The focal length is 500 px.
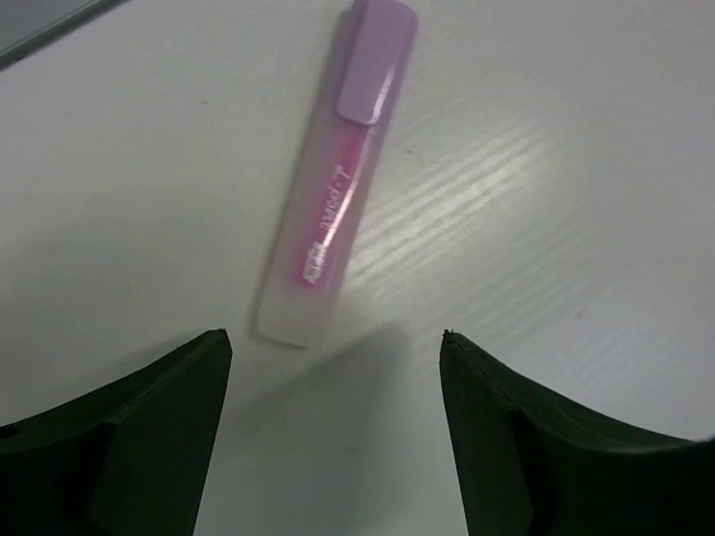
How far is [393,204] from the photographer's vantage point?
173mm

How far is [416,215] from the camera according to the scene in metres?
0.175

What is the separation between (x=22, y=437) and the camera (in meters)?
0.070

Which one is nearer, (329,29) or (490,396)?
(490,396)

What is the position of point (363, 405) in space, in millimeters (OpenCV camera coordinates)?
(2, 48, 172)

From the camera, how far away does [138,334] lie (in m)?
0.158

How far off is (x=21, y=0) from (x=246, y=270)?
11.1cm

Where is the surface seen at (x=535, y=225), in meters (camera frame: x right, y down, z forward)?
(0.065, -0.015, 0.183)

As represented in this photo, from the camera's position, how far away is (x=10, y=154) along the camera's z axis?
0.496 ft

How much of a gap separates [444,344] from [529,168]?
0.075 metres

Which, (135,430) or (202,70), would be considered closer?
(135,430)

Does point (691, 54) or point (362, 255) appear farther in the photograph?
point (691, 54)

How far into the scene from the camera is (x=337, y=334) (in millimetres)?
170

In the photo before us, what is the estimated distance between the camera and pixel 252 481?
165mm

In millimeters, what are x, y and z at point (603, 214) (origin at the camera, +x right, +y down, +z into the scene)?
(92, -20, 188)

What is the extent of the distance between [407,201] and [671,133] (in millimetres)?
109

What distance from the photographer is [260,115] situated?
165mm

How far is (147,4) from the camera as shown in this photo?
158mm

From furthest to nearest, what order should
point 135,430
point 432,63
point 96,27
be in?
point 432,63, point 96,27, point 135,430

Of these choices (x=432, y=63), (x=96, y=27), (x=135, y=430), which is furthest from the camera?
(x=432, y=63)

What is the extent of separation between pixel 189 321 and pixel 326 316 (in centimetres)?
4.5

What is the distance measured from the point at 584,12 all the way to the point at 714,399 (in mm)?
159

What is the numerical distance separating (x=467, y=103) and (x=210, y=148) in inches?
3.53
